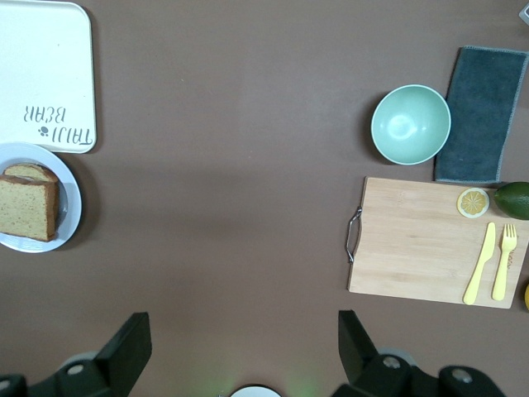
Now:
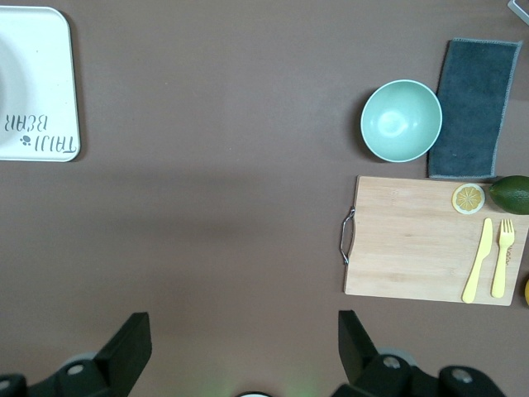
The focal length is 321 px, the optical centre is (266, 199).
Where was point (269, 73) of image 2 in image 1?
[283, 73]
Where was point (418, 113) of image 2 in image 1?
[427, 118]
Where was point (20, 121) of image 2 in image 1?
[39, 113]
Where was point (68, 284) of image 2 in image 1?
[79, 272]
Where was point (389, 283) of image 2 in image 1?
[393, 282]
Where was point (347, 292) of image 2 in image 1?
[351, 290]
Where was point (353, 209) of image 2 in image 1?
[360, 209]
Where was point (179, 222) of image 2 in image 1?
[190, 216]
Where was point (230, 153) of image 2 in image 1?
[242, 150]
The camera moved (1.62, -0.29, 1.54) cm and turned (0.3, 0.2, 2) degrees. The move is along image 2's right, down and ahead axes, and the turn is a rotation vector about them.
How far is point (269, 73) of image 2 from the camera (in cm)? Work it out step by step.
In image 1: (283, 73)
Lens distortion: small
Corrected for the turn = (283, 73) rotated by (-0.3, -0.2, -2) degrees = (277, 74)
Shift in x = 277 - 269 = 8 px, too small to triangulate
Depth by eye ~ 56.0 cm
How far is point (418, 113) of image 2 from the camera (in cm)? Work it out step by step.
In image 1: (427, 118)
Lens distortion: small
Corrected for the turn = (427, 118) rotated by (-0.3, -0.2, -2) degrees = (423, 114)
Shift in x = 423 - 418 = 5 px, too small to triangulate
Depth by eye ~ 54.7 cm
